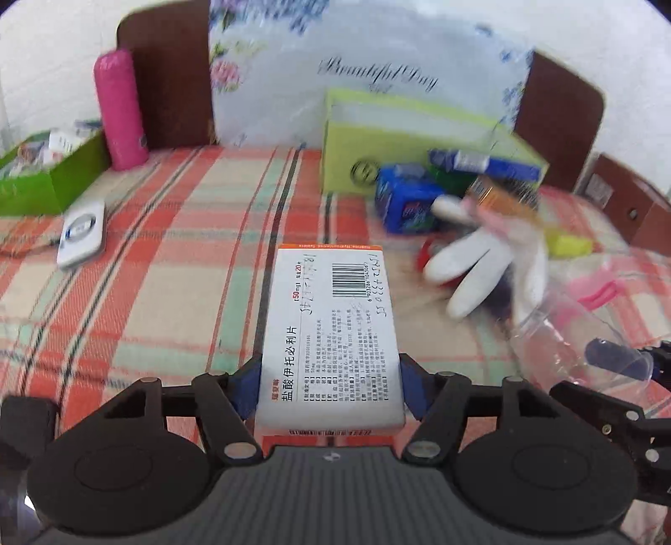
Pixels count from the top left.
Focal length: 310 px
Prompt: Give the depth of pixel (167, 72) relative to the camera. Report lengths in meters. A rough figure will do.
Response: 0.34 m

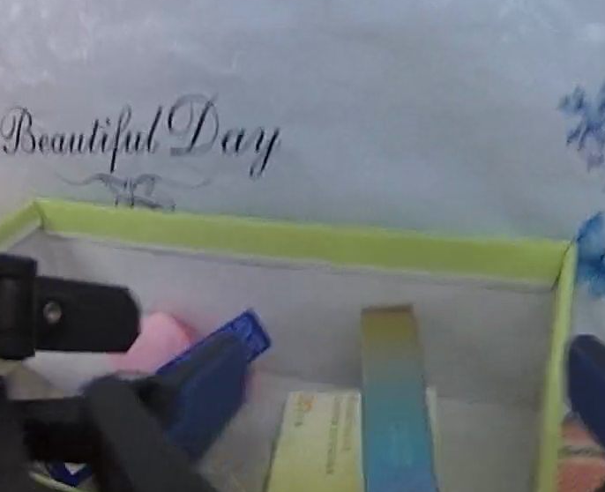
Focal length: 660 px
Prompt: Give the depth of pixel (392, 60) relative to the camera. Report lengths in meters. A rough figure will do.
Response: 0.24 m

